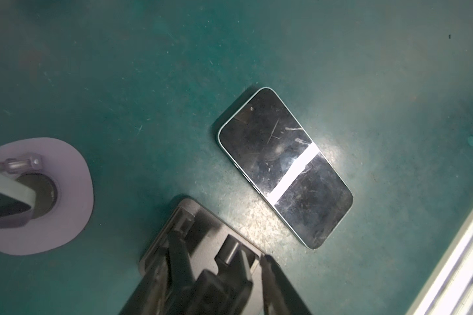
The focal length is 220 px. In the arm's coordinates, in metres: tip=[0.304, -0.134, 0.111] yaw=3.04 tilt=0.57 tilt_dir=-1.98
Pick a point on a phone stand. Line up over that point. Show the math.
Phone stand: at (192, 218)
Spot straight below the gripper: (213, 272)
Error right in the picture: about 0.001 m
Error up in the picture: about 0.001 m
Picture right, in the arm's axes = (cos(yaw), sin(yaw)) = (cos(3.04), sin(3.04)) = (-0.995, 0.101)
Picture up, in the arm's axes = (-sin(yaw), cos(yaw)) = (-0.101, -0.995)
Move = error right * picture right + error up * picture up = 0.001 * (-0.995, 0.101) + 0.001 * (-0.101, -0.995) = (-0.001, -0.001) m
Target = tip + move = (0.304, -0.134) + (-0.001, -0.001) = (0.303, -0.135) m
Length of the move = sqrt((-0.001)^2 + (-0.001)^2) = 0.001 m
Already lined up (within 0.02 m)? 0.001 < 0.02, so yes
